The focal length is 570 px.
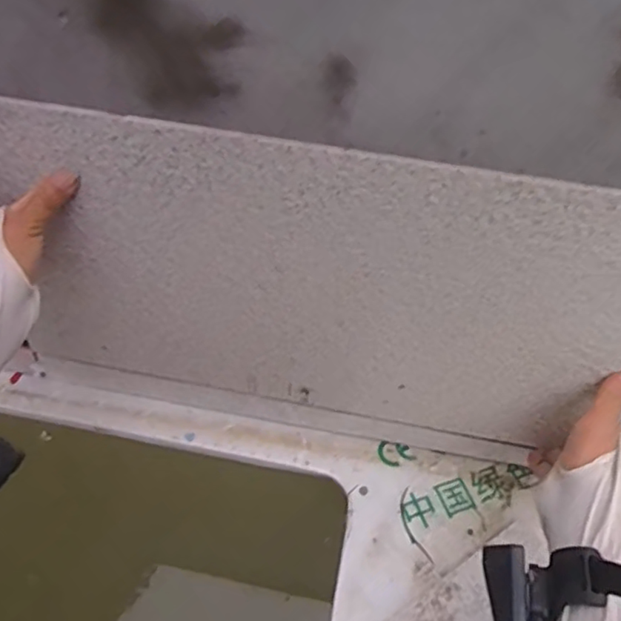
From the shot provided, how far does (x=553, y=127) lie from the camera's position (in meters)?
0.366

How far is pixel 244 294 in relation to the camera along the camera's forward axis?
0.487 m

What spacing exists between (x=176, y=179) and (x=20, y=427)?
0.379 m

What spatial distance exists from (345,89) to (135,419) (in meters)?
0.446

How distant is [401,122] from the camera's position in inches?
15.30

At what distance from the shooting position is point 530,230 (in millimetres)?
386

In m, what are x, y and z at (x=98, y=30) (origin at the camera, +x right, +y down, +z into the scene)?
(-0.150, -0.198, 0.393)

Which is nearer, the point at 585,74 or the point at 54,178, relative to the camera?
the point at 585,74

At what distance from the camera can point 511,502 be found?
0.589 m

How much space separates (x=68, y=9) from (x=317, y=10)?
18.3cm

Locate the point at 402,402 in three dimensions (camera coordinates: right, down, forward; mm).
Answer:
(89, 88, 554)

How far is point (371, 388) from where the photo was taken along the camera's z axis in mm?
549

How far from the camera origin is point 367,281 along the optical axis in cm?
45.1

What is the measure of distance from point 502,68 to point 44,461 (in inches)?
23.27

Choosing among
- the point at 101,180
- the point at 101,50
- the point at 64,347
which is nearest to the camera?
the point at 101,50

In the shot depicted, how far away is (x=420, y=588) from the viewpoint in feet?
1.726

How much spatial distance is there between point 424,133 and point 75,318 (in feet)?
1.267

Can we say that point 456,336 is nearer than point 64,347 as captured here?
Yes

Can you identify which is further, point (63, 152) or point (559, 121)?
point (63, 152)

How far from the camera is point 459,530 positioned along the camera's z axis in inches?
22.28

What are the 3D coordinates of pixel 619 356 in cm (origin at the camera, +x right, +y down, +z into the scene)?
(25.3, 3.7, 45.7)

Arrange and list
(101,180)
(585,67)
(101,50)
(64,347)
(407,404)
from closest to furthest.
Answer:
1. (585,67)
2. (101,50)
3. (101,180)
4. (407,404)
5. (64,347)

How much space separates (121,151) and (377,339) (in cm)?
25.6
